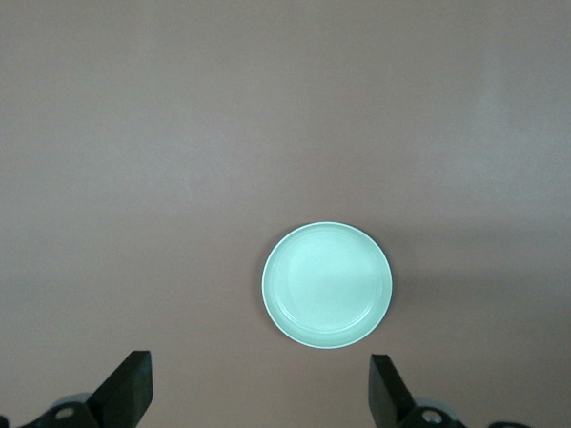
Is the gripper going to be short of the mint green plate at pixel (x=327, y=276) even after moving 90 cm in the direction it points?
No.
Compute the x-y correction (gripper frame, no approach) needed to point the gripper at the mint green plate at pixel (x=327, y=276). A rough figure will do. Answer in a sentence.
It's 8 cm right and 4 cm down in the gripper's frame.
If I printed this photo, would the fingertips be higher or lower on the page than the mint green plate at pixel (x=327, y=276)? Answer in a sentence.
In the photo, the fingertips appear lower than the mint green plate at pixel (x=327, y=276).
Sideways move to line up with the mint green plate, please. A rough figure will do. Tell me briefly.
Best guess: 8 cm right.
